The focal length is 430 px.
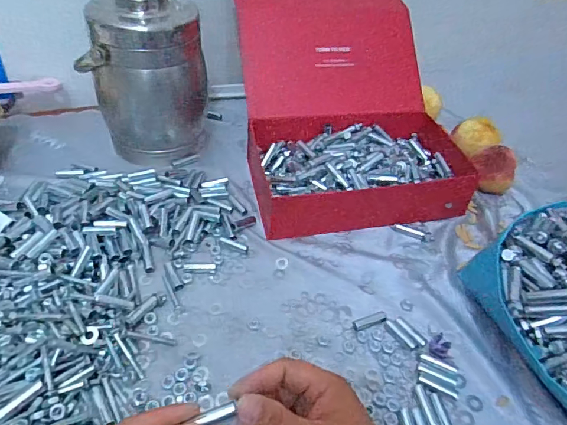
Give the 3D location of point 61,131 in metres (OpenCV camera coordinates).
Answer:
(-0.369, -0.135, 0.714)

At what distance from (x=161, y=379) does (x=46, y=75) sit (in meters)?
0.57

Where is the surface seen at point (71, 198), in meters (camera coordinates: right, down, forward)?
(-0.278, -0.020, 0.570)

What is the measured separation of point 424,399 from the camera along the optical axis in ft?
1.41

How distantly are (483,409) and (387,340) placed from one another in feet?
0.36

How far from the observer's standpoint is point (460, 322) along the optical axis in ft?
1.64

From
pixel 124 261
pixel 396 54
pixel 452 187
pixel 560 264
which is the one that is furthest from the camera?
pixel 396 54

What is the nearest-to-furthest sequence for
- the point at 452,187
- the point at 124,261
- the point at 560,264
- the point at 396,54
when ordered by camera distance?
the point at 560,264
the point at 124,261
the point at 452,187
the point at 396,54

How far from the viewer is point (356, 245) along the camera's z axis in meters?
0.58

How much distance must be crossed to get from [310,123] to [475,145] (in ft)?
0.91

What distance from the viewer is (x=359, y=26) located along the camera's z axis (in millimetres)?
728

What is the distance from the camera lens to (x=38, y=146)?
0.68 m

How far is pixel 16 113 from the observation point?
745 mm

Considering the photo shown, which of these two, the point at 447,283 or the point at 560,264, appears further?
the point at 447,283

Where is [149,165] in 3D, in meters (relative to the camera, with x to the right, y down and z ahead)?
(-0.204, -0.073, 0.657)

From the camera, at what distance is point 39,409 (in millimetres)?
380

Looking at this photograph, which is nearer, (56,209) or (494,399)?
(494,399)

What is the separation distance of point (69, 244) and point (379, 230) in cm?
39.3

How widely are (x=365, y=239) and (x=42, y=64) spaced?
0.60 meters

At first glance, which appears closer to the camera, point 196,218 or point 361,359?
point 361,359

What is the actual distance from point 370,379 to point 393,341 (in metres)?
0.05

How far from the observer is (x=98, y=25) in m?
0.54

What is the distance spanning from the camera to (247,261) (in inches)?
21.43
